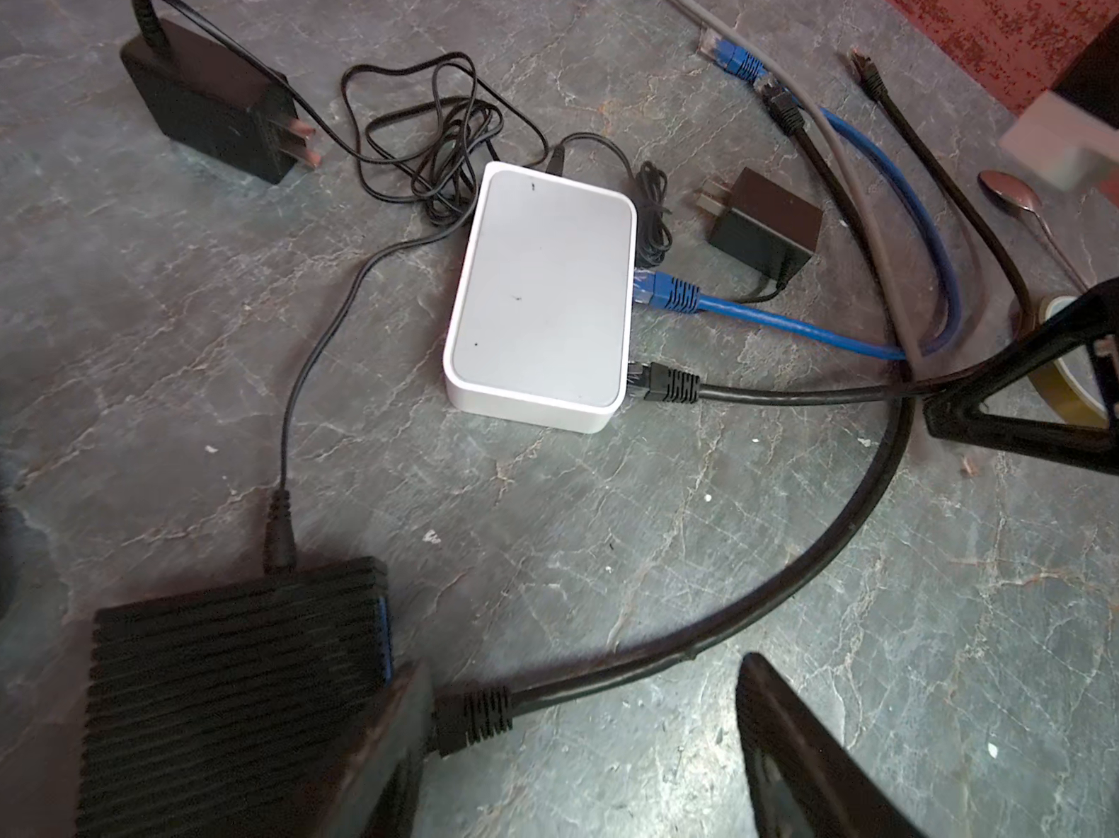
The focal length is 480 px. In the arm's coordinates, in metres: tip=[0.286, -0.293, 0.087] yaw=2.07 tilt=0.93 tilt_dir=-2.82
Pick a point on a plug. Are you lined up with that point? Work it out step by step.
Plug: pixel (217, 105)
Where the gripper would land, going straight down: (523, 673)
Gap right in the picture ≈ -0.129 m
Gap up in the picture ≈ 0.181 m
Picture right, in the arm's axes = (cos(yaw), sin(yaw)) = (cos(2.07), sin(2.07)) = (-0.479, 0.878)
Picture up, in the arm's axes = (-sin(yaw), cos(yaw)) = (-0.878, -0.479)
Move = gap right · picture right + gap up · picture up = -0.129 · (-0.479, 0.878) + 0.181 · (-0.878, -0.479) = (-0.097, -0.200) m
Goal = tip + move = (0.286, -0.293) + (-0.097, -0.200) = (0.189, -0.493) m
Length of the move = √((-0.097)² + (-0.200)²) = 0.222 m
Lined up (within 0.02 m)? 0.222 ≥ 0.02, so no
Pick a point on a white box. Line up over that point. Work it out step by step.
White box: pixel (538, 332)
Where the gripper would land, going straight down: (523, 673)
Gap right in the picture ≈ -0.002 m
Gap up in the picture ≈ 0.111 m
Picture right, in the arm's axes = (cos(yaw), sin(yaw)) = (cos(2.07), sin(2.07)) = (-0.479, 0.878)
Picture up, in the arm's axes = (-sin(yaw), cos(yaw)) = (-0.878, -0.479)
Move = gap right · picture right + gap up · picture up = -0.002 · (-0.479, 0.878) + 0.111 · (-0.878, -0.479) = (-0.097, -0.055) m
Goal = tip + move = (0.286, -0.293) + (-0.097, -0.055) = (0.189, -0.348) m
Length of the move = √((-0.097)² + (-0.055)²) = 0.112 m
Already lined up (within 0.02 m)? 0.112 ≥ 0.02, so no
